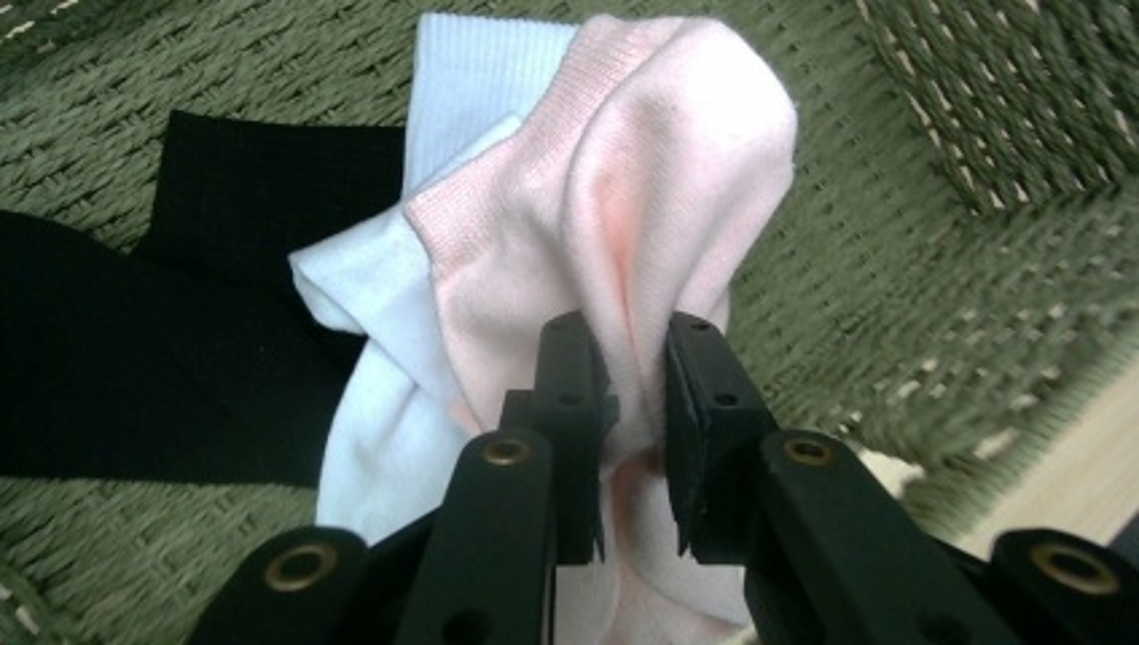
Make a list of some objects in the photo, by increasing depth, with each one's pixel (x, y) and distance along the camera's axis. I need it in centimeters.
- black sock: [194, 356], 17.4 cm
- green woven basket: [946, 275], 23.1 cm

